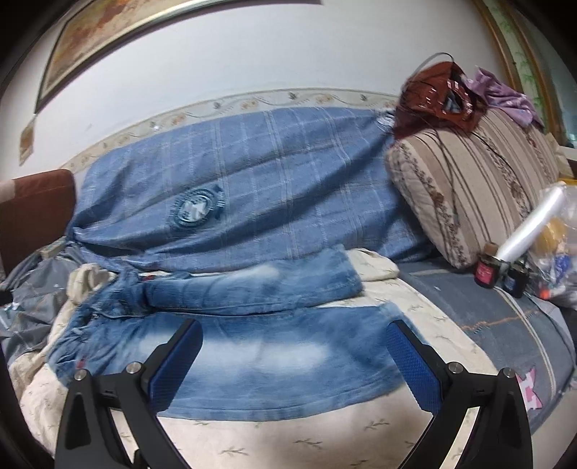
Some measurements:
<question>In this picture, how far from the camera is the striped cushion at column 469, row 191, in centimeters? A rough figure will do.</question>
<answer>Approximately 32 centimeters</answer>
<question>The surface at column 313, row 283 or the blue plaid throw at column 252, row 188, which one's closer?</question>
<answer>The surface at column 313, row 283</answer>
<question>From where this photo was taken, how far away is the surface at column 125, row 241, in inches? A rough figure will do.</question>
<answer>Approximately 18 inches</answer>
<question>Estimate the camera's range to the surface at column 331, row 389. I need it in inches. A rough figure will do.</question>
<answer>Approximately 8 inches</answer>
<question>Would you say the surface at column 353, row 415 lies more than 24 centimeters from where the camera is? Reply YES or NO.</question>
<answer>NO</answer>
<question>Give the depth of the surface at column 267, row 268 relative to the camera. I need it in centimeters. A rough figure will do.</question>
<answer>Approximately 41 centimeters</answer>
